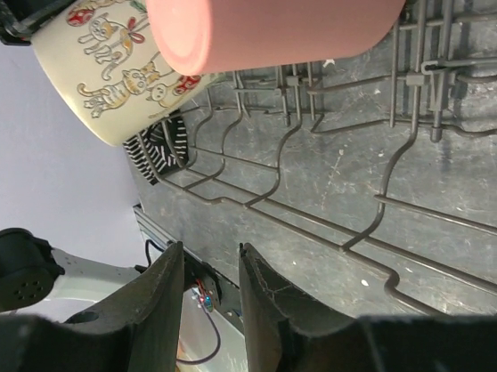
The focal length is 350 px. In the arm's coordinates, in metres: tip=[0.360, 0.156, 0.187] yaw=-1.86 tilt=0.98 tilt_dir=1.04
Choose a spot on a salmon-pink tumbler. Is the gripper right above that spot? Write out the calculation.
Salmon-pink tumbler: at (203, 36)
Going straight down, the gripper lands at: (428, 144)
Error right in the picture ~ -0.055 m
Error up in the picture ~ 0.071 m
Picture right, in the arm's axes = (cos(yaw), sin(yaw)) = (cos(-1.86), sin(-1.86)) = (-0.285, -0.958)
Picture up, in the arm's axes = (-sin(yaw), cos(yaw)) = (0.958, -0.285)
Move = error right * picture right + error up * picture up = -0.055 * (-0.285, -0.958) + 0.071 * (0.958, -0.285) = (0.084, 0.032) m
New position = tip + move = (0.360, 0.156) + (0.084, 0.032) = (0.444, 0.188) m
Length of the move = sqrt(0.084**2 + 0.032**2) = 0.090 m
Lined up (within 0.02 m)? 0.090 >= 0.02, so no
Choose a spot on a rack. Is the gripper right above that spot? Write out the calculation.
Rack: at (297, 88)
Going straight down, the gripper lands at: (428, 144)
Error right in the picture ~ -0.117 m
Error up in the picture ~ 0.002 m
Picture right, in the arm's axes = (cos(yaw), sin(yaw)) = (cos(-1.86), sin(-1.86)) = (-0.285, -0.958)
Picture up, in the arm's axes = (-sin(yaw), cos(yaw)) = (0.958, -0.285)
Move = error right * picture right + error up * picture up = -0.117 * (-0.285, -0.958) + 0.002 * (0.958, -0.285) = (0.035, 0.112) m
New position = tip + move = (0.360, 0.156) + (0.035, 0.112) = (0.395, 0.268) m
Length of the move = sqrt(0.035**2 + 0.112**2) = 0.117 m
Lined up (within 0.02 m)? 0.117 >= 0.02, so no
